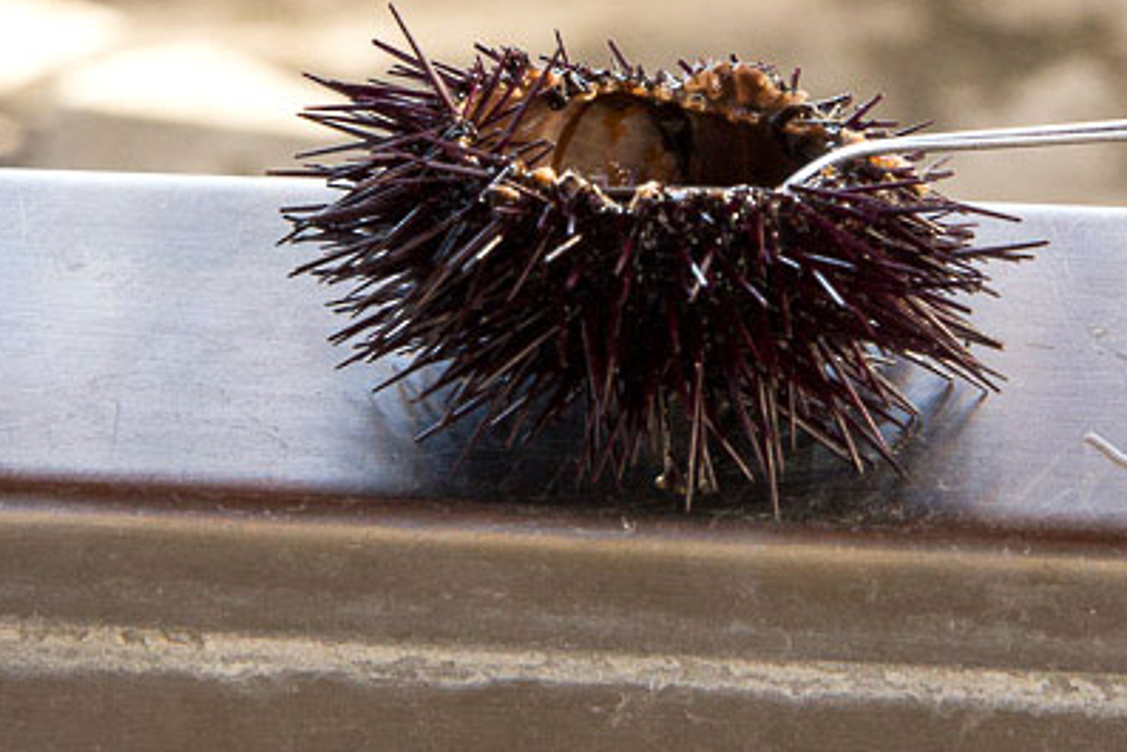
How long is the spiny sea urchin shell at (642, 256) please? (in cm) approximately 9.0 cm
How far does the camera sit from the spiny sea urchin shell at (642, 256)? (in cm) approximately 37.9 cm
